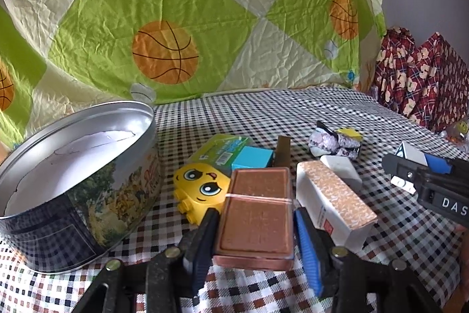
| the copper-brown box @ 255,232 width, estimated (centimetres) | 4.0 |
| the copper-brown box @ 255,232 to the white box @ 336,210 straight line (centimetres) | 5.9 |
